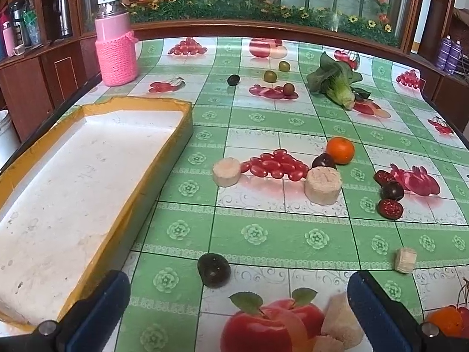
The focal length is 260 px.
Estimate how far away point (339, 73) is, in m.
0.408
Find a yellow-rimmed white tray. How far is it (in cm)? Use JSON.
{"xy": [173, 153], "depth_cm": 26.8}
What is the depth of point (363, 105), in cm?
44.2
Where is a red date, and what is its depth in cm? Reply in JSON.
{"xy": [390, 208], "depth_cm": 24.2}
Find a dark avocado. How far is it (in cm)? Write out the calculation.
Location: (214, 269)
Edge pixels: (199, 276), (229, 263)
Apparent span = sqrt((229 - 199)^2 + (276 - 263)^2) = 33 px
Real span: about 2.4 cm
Distance from the camera = focal length * real span / apparent span = 260 * 2.4 / 33 = 18.9 cm
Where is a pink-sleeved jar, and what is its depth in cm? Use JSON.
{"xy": [115, 48], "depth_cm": 39.2}
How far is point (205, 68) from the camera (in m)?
0.514
